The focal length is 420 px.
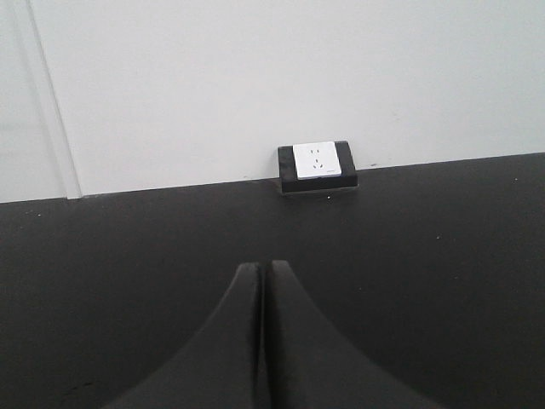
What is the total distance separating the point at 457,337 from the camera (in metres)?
0.430

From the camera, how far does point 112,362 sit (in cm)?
43.7

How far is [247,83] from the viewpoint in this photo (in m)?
0.815

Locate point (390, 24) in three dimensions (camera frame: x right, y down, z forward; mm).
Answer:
(234, -299, 783)

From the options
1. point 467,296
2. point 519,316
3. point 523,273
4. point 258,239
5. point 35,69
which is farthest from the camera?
point 35,69

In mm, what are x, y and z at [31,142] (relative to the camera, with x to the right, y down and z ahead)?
(-458, -86, 839)

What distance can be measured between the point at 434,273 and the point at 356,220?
0.172m

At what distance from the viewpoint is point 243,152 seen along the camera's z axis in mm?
868

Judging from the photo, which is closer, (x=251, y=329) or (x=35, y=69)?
(x=251, y=329)

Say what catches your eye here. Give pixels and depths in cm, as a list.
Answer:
- socket block [317, 167]: 81.0 cm

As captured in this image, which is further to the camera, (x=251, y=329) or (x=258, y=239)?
(x=258, y=239)

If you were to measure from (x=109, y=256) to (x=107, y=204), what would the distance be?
215 mm

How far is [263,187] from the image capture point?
84.3 centimetres

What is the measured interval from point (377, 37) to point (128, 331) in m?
0.653

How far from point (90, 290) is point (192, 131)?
38.9 cm

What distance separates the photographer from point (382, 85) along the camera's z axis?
828 mm

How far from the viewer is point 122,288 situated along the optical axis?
559 mm

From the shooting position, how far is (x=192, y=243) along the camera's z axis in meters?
0.657
